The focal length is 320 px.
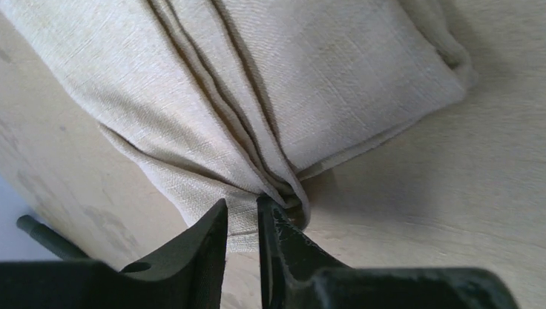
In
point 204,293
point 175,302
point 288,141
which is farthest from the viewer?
point 288,141

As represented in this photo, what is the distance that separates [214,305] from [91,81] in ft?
0.365

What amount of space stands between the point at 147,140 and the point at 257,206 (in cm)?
6.0

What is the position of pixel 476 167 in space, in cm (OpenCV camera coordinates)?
(6.0, 0.4, 9.5)

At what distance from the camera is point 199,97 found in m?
0.118

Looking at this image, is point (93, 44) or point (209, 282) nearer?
point (209, 282)

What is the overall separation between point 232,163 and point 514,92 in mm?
95

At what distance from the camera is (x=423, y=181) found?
0.107m

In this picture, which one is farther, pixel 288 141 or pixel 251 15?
pixel 288 141

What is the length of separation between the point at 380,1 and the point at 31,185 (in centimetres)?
45.8

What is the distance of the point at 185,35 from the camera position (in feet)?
0.354

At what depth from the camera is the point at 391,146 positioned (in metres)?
0.105

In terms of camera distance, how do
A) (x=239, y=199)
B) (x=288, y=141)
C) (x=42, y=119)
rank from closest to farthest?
1. (x=288, y=141)
2. (x=239, y=199)
3. (x=42, y=119)

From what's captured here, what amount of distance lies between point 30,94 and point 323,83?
22.7 centimetres

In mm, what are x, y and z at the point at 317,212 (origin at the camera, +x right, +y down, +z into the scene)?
(20, 26, 144)

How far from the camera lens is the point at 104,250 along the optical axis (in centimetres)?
39.8

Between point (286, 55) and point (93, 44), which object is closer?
point (286, 55)

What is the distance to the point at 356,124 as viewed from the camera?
99mm

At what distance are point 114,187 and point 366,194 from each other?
0.203 metres

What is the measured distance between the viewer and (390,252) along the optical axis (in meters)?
0.137

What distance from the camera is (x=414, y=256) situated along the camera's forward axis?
0.131 m

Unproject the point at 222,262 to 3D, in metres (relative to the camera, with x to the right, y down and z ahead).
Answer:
(-0.021, 0.043, 0.128)

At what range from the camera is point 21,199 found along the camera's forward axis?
48.4 centimetres
